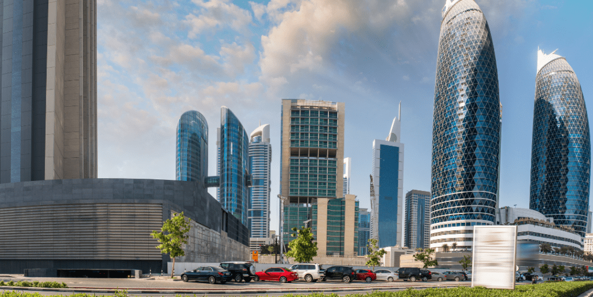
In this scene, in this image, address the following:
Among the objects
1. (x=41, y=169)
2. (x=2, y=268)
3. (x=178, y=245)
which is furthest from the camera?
(x=41, y=169)

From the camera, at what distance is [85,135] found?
75.9 meters

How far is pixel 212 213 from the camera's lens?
78.9 metres

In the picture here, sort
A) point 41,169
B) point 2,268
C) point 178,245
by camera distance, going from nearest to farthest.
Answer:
point 178,245, point 2,268, point 41,169

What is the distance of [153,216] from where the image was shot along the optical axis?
161ft

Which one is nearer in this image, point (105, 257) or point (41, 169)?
point (105, 257)

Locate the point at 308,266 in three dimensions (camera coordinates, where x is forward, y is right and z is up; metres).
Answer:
(43.28, 1.22, -12.13)

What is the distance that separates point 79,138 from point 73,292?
54834mm

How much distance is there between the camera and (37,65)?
69.9m

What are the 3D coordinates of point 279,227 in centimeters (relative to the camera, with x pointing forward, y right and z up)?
(7706, -302, -1438)

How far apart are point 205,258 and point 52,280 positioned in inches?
1318

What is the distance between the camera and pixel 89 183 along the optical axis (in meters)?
59.0

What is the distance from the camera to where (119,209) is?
162 feet

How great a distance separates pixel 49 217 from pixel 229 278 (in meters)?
27.7

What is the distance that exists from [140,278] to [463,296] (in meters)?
32.0

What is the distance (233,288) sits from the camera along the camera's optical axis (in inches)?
1234

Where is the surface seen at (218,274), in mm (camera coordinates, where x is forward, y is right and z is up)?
(36000, -6668, -10783)

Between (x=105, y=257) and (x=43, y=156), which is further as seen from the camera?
(x=43, y=156)

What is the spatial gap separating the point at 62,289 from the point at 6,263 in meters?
32.0

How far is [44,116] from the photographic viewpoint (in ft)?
225

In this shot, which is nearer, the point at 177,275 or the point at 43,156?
the point at 177,275

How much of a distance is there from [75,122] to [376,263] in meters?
59.9

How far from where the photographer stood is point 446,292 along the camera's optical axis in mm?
20312
